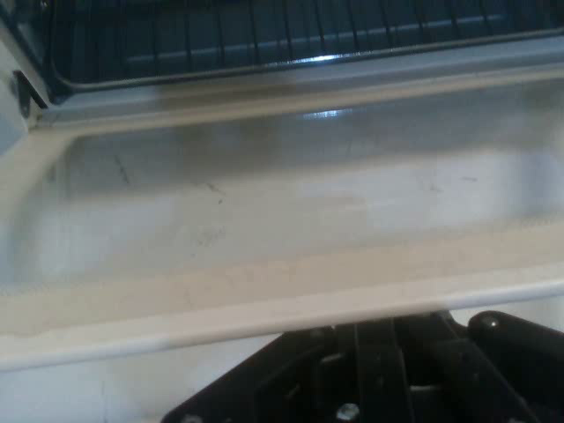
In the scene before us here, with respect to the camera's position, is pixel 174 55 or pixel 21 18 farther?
pixel 174 55

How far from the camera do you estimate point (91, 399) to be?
310mm

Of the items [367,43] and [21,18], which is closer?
[21,18]

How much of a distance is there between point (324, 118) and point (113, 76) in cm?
15.7

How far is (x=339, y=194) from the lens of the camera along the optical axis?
360 mm

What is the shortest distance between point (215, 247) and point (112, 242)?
6.9 cm

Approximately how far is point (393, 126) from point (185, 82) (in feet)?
0.495

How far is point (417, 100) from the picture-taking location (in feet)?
1.269

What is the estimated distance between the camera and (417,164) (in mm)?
367

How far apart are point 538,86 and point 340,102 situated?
143 mm

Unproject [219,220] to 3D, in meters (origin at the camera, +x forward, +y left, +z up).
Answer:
(0.354, 0.042, -0.007)

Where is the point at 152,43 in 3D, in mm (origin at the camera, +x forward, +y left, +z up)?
(404, 98, 126)

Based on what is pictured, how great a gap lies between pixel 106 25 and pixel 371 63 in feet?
0.661

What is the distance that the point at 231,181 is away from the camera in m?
0.366

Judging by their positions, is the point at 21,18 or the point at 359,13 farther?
the point at 359,13

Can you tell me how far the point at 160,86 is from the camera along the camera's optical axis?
0.376 meters

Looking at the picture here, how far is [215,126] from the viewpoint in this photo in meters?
0.383

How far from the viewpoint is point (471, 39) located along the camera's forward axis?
39.5 centimetres

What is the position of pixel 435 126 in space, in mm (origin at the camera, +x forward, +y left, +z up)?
(379, -108, 60)

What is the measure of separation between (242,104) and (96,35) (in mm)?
125

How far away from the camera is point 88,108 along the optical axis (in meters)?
0.367
